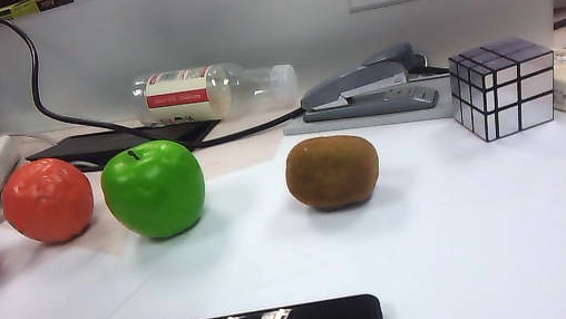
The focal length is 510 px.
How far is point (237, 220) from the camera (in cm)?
41.9
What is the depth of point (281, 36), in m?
0.584
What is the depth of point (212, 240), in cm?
40.3
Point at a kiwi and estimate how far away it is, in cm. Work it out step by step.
Position in the image: (331, 170)
Edge pixels: (286, 172), (378, 172)
Size in the image = 378 - 286 = 92 px
Physical size ~ 6.7 cm
Depth = focal length * physical size / size in the image = 510 * 6.7 / 92 = 37.1 cm
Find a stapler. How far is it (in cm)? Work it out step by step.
Position in the image: (376, 88)
Edge pixels: (364, 61), (371, 115)
Size in the image = sqrt((371 - 364)**2 + (115 - 61)**2) = 54 px
Physical size ~ 5.2 cm
Depth = focal length * physical size / size in the image = 510 * 5.2 / 54 = 49.1 cm
